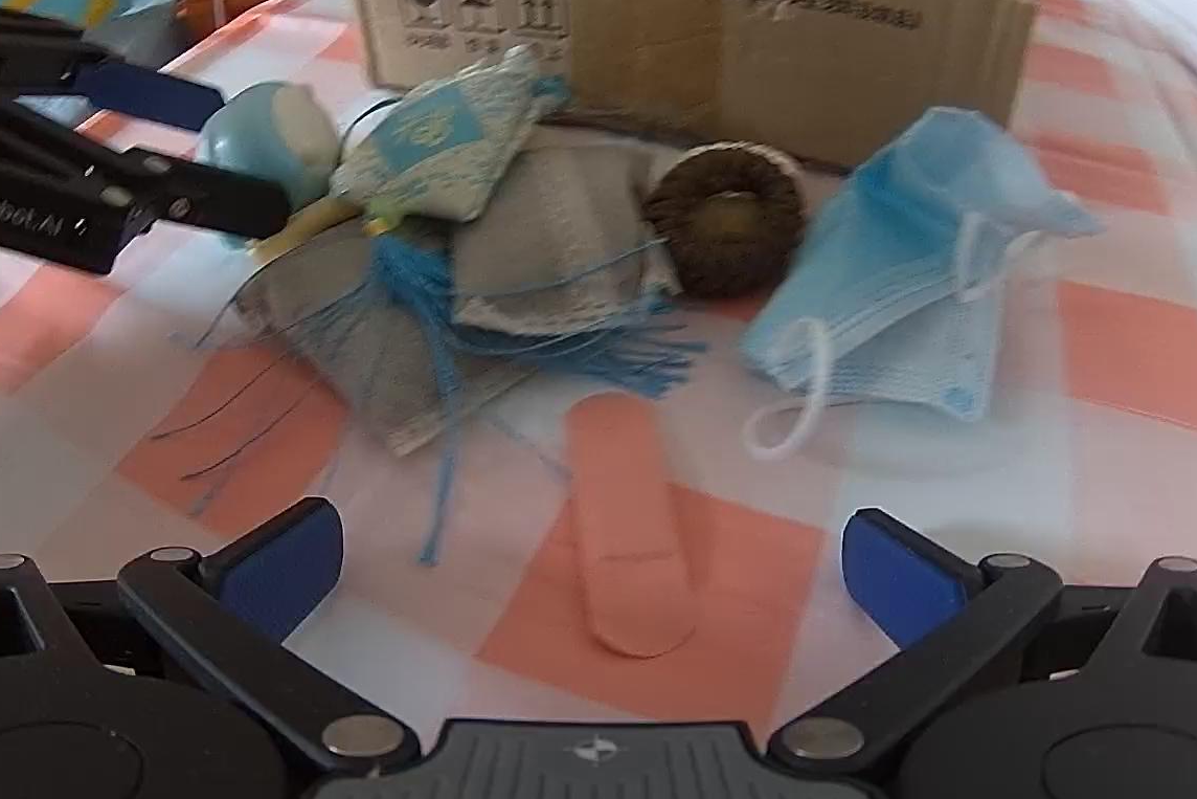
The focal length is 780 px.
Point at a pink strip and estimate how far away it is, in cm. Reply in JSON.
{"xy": [625, 534], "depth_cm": 15.9}
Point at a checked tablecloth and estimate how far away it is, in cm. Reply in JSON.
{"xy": [1177, 346], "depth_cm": 19.1}
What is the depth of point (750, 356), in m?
0.184
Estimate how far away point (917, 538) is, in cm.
11.8
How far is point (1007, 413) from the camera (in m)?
0.178
